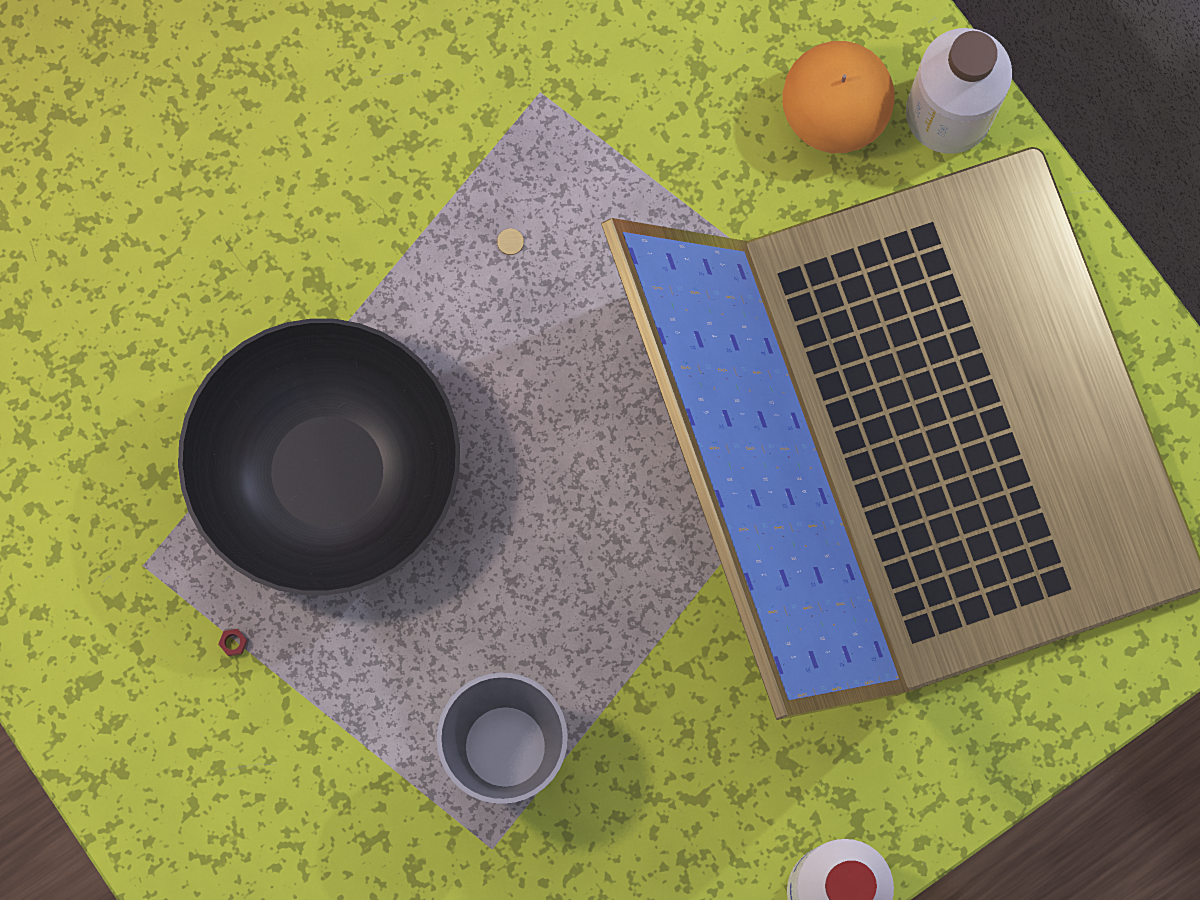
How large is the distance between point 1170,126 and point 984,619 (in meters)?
0.509

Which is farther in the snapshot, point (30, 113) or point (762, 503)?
point (30, 113)

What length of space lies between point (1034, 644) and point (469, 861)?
394 mm

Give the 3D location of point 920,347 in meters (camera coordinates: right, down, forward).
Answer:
(0.213, -0.068, 1.832)

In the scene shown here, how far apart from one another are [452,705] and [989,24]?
0.903 meters

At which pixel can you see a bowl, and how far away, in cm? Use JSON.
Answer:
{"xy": [319, 456], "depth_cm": 182.5}

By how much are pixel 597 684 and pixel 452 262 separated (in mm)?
301

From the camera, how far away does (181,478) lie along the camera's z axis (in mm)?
1764

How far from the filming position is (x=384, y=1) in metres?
1.888

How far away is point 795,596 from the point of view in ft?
5.548

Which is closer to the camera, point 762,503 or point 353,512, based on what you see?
point 762,503

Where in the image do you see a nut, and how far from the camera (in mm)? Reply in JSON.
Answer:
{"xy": [226, 636], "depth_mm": 1798}

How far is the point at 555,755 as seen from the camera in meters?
1.737

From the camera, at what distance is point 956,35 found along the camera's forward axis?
178.6 cm

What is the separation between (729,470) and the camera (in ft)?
5.506

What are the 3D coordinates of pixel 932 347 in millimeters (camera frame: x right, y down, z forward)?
(221, -68, 1831)

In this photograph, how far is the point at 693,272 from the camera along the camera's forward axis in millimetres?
1748

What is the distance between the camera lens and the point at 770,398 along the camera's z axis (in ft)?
5.830
